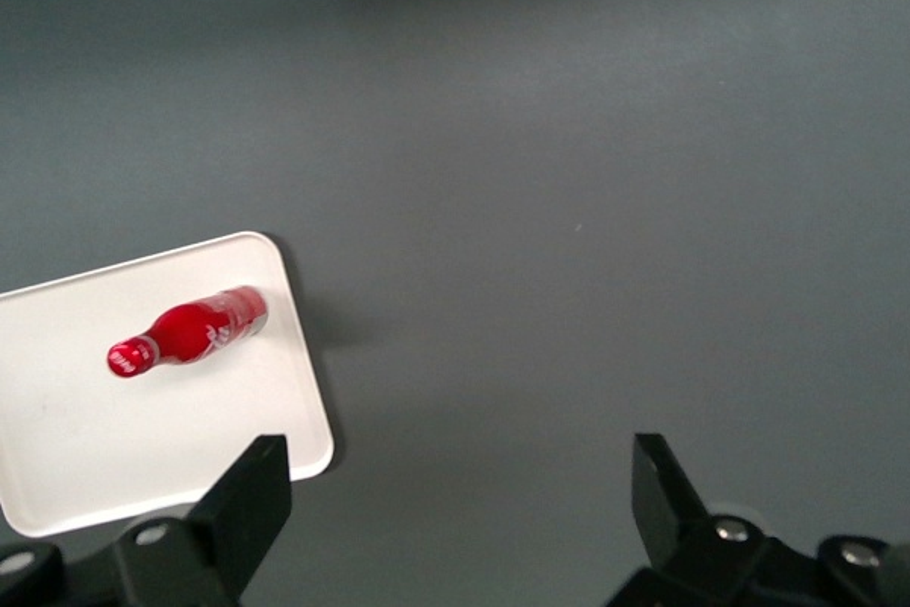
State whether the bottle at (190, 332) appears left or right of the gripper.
Left.
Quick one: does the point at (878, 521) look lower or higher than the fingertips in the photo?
Lower.
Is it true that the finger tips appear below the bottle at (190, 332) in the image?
Yes.
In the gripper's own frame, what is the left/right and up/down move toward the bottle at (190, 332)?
Left: 23.9 cm, then down: 5.9 cm.
